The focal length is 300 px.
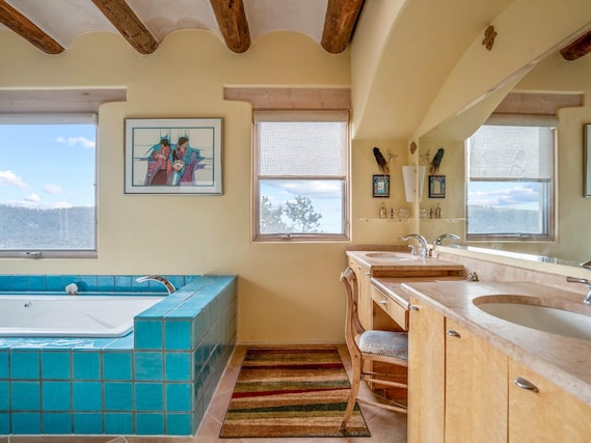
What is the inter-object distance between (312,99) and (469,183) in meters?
1.56

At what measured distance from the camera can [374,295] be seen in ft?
5.98

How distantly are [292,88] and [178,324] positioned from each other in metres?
2.19

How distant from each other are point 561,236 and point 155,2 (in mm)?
3052

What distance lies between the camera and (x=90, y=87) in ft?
9.15

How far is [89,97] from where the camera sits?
2792 millimetres

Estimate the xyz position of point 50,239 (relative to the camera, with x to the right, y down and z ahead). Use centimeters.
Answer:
(-229, 16, 287)

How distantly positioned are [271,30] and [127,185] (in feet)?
6.24

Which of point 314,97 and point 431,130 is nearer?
point 431,130

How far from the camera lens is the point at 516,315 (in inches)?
43.3

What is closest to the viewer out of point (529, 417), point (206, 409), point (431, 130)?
point (529, 417)

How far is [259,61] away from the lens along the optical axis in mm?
2755

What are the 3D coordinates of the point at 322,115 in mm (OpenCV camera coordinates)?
(245, -954, 2725)

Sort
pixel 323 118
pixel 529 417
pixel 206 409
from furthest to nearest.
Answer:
pixel 323 118
pixel 206 409
pixel 529 417

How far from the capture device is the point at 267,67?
9.04 feet

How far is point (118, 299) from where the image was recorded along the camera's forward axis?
2.57 metres

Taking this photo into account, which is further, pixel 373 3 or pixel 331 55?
pixel 331 55

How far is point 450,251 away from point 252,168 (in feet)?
5.81

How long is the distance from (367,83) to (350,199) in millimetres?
990

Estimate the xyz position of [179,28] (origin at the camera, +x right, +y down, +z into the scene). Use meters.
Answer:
(-1.04, -1.73, 2.72)

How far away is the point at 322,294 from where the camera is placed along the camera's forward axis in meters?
2.74

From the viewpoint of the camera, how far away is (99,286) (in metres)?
2.77
